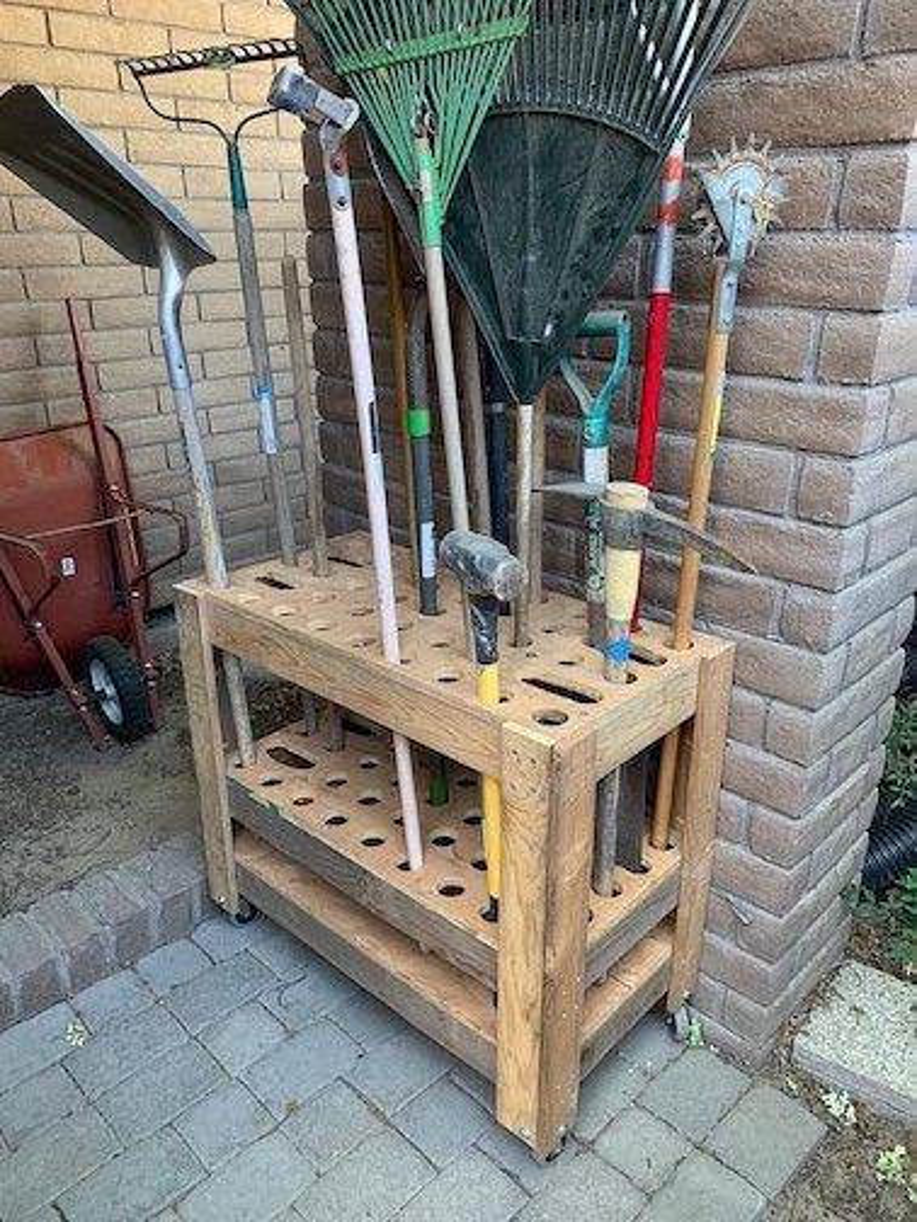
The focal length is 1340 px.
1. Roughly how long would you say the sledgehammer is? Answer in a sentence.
The estimated length of the sledgehammer is 0.59 m.
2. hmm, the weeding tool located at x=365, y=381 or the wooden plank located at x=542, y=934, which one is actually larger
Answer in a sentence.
Comparing the weeding tool located at x=365, y=381 and the wooden plank located at x=542, y=934, the one that measures more along its longest axis is the weeding tool.
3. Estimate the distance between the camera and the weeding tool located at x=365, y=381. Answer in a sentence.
Relative to the camera, the weeding tool located at x=365, y=381 sits at a depth of 2.20 m.
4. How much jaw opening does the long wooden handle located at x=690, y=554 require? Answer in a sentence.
To fit around the long wooden handle located at x=690, y=554, the fingers should spread 0.03 m.
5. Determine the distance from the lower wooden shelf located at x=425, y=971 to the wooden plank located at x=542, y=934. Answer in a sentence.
The distance of the lower wooden shelf located at x=425, y=971 from the wooden plank located at x=542, y=934 is about 0.42 m.
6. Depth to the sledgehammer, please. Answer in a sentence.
The camera is separated from the sledgehammer by 2.13 m.
